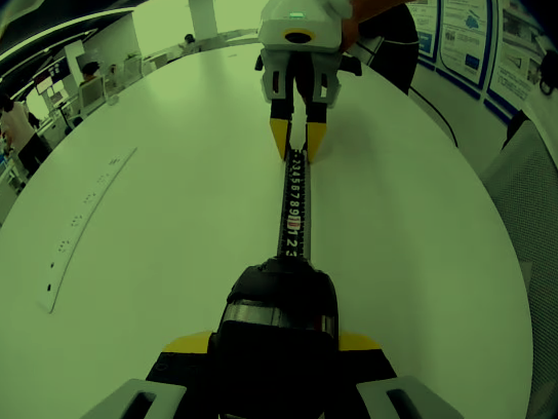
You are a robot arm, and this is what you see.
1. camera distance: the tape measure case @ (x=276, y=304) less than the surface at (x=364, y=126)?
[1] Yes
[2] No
1
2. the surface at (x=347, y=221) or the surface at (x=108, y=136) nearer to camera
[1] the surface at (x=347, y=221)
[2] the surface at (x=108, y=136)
1
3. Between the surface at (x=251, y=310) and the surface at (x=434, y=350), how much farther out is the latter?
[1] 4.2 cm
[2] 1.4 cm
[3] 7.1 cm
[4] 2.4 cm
1
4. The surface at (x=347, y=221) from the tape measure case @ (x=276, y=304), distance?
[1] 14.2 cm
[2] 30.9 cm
1
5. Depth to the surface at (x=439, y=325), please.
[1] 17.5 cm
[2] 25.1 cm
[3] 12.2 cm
3
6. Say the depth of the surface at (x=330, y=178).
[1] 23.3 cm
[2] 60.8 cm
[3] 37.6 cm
1
